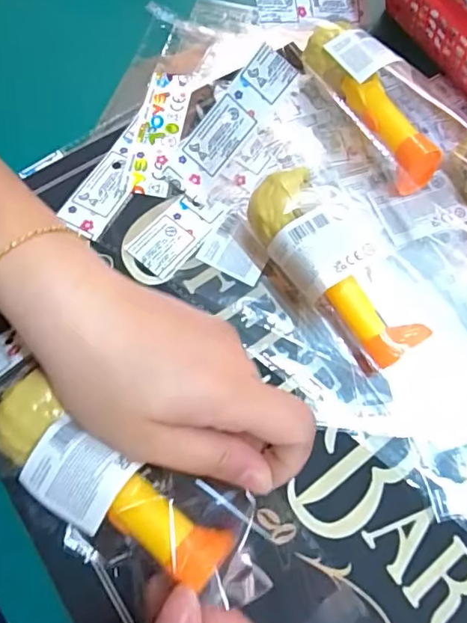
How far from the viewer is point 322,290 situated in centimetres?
25.9

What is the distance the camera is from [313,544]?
0.259 meters

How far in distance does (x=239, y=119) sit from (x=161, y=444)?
0.610 ft

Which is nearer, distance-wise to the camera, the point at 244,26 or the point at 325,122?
the point at 325,122

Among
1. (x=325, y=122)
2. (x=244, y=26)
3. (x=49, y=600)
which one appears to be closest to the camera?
(x=49, y=600)

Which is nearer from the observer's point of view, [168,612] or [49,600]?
[168,612]

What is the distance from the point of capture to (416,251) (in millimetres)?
302

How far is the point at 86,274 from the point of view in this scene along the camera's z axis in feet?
0.754

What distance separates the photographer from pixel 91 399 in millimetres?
215

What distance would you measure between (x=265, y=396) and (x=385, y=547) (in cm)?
10.6

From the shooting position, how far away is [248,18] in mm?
374

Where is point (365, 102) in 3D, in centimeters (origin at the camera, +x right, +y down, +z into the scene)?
(8.1, -12.8, 29.8)

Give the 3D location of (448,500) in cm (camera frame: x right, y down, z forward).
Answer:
(10.9, 9.5, 26.3)

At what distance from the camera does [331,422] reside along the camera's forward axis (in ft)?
0.904

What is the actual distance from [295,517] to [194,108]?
25.7cm

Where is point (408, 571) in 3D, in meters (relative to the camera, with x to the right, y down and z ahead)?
(0.084, 0.123, 0.255)

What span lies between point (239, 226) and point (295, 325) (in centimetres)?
7.0

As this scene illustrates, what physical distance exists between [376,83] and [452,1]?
0.069 metres

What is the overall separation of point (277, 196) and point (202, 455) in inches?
5.37

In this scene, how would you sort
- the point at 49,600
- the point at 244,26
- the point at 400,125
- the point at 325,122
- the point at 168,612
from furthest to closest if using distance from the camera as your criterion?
the point at 244,26 → the point at 325,122 → the point at 400,125 → the point at 49,600 → the point at 168,612

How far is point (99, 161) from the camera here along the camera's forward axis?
0.326 metres

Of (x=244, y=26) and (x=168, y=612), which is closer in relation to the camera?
(x=168, y=612)

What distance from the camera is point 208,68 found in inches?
13.76
